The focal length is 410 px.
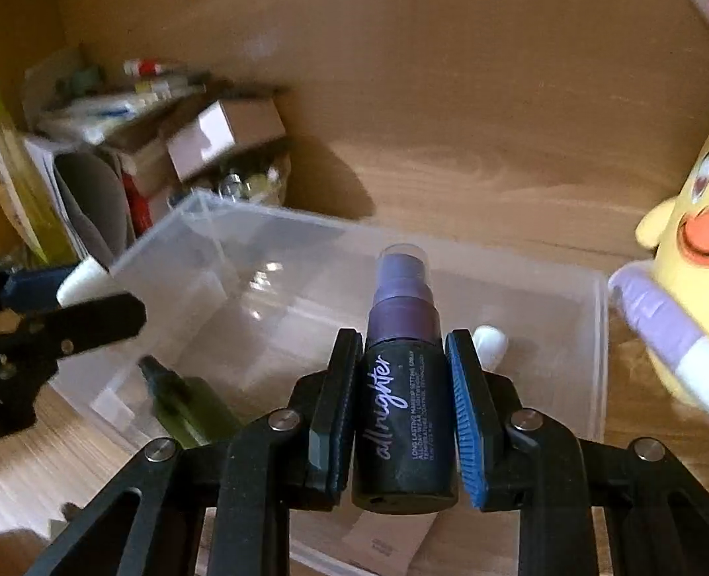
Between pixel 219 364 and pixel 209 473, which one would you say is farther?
pixel 219 364

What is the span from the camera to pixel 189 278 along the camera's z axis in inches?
10.62

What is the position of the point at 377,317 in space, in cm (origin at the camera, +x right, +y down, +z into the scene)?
(0.7, 0.9, 12.0)

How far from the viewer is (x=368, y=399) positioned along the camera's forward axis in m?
0.10

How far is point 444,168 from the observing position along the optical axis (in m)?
0.30

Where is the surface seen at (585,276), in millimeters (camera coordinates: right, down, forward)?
(112, -4, 176)

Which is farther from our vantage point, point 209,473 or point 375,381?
point 375,381

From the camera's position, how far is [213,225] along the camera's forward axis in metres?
0.27

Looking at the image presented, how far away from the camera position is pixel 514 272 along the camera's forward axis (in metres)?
0.19

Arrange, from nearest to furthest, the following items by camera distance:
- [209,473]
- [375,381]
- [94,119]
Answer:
[209,473] → [375,381] → [94,119]

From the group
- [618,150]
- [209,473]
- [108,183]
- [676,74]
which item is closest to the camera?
[209,473]

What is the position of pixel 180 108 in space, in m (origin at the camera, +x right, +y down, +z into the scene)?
(-0.135, -0.130, 0.266)

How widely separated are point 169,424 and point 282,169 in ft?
0.69

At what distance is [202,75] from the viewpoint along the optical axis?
0.32 metres

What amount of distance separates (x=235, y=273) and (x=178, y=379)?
11.4cm

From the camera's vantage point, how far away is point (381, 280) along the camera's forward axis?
0.13 metres

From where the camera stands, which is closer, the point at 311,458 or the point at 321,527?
the point at 311,458

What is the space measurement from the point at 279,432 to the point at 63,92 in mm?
486

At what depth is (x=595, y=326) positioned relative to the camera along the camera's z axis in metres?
0.16

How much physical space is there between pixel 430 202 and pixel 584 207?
0.407ft

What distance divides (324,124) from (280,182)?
60 millimetres

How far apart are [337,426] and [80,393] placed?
199 mm

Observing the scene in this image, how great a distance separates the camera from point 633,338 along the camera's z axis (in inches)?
8.85
